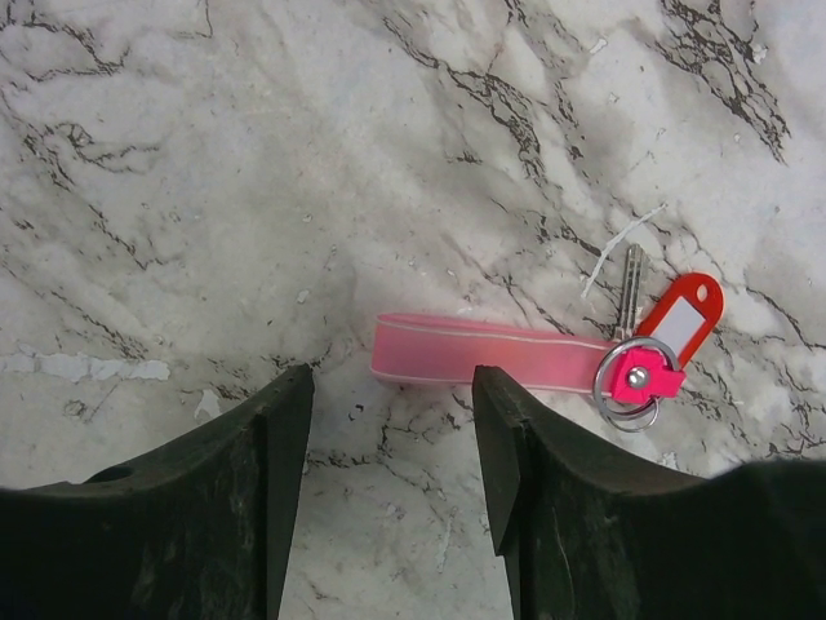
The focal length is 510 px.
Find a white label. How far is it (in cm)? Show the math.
Position in the image: (684, 322)
Edge pixels: (666, 343), (693, 307)
Size in pixels = √((693 - 666)² + (343 - 307)²) = 45 px
Physical size ≈ 1.6 cm
Depth = focal length × physical size / size in pixels = 510 × 1.6 / 45 = 18.1 cm
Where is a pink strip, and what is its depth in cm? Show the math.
Position in the image: (420, 348)
Edge pixels: (374, 346), (597, 363)
Size in pixels = √((597 - 374)² + (363 - 346)²) = 224 px
Physical size ≈ 7.5 cm
Depth = focal length × physical size / size in pixels = 510 × 7.5 / 224 = 17.1 cm
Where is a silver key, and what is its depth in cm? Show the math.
Position in the image: (635, 258)
Edge pixels: (623, 340), (638, 244)
Size in pixels = √((638 - 623)² + (340 - 244)²) = 97 px
Physical size ≈ 3.3 cm
Depth = focal length × physical size / size in pixels = 510 × 3.3 / 97 = 17.4 cm
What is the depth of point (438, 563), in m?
0.173
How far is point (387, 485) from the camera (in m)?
0.168
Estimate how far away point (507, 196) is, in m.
0.164
